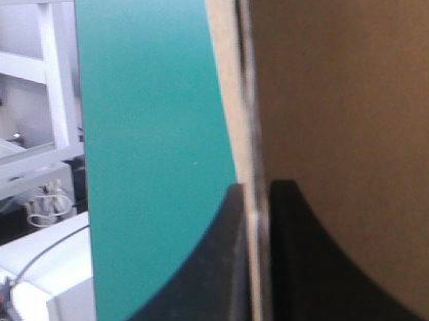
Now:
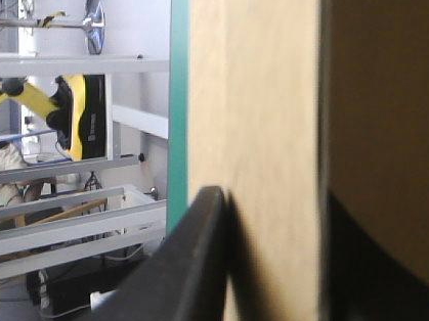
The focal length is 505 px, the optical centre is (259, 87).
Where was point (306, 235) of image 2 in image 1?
moved
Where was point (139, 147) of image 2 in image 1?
out of view
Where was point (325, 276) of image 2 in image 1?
on the gripper
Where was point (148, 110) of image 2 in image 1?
[2, 50]
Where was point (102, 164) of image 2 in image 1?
out of view
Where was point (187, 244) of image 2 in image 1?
on the gripper
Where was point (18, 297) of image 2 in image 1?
out of view
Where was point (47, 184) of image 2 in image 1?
out of view
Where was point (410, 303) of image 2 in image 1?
on the gripper
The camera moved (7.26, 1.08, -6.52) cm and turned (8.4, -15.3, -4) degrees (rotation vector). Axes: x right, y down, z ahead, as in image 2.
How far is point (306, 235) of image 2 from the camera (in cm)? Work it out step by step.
In image 1: it moved, so can't triangulate
Estimated depth ~ 7.9 cm
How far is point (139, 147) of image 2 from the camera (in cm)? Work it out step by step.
In image 1: out of view, so can't triangulate
Estimated depth ~ 366.3 cm
